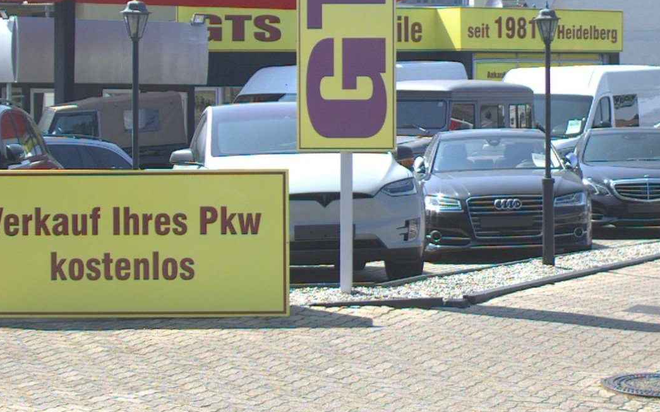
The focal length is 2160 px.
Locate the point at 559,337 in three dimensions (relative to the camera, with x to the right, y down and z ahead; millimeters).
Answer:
(1549, 880, 14608)

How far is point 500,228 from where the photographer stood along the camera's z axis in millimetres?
22824

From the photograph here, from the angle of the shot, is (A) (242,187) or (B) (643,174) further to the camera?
(B) (643,174)

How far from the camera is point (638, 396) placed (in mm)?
12562

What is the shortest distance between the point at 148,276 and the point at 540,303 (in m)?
2.91

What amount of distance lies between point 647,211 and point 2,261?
13.9m

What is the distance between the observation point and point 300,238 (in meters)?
15.5

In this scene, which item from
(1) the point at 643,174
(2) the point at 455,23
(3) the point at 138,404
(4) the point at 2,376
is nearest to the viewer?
(3) the point at 138,404

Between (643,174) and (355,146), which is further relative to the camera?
(643,174)

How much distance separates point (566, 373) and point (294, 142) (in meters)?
6.55

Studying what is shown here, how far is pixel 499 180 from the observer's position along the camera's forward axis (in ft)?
76.6

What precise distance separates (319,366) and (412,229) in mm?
4884

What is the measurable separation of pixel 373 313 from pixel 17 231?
263 centimetres

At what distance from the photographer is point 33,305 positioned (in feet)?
51.2

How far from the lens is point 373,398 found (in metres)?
12.9

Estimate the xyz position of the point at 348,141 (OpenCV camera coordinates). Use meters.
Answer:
(0.14, -0.48, 16.24)

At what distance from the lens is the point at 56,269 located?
1562 centimetres

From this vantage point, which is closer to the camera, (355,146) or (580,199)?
(355,146)

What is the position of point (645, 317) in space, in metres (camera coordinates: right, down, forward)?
(2.24, 0.79, 15.35)

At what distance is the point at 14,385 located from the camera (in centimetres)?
1314

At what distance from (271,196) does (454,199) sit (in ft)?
25.5

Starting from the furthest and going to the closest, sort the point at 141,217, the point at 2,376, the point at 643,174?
the point at 643,174, the point at 141,217, the point at 2,376

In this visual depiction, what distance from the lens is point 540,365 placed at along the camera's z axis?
1374 centimetres
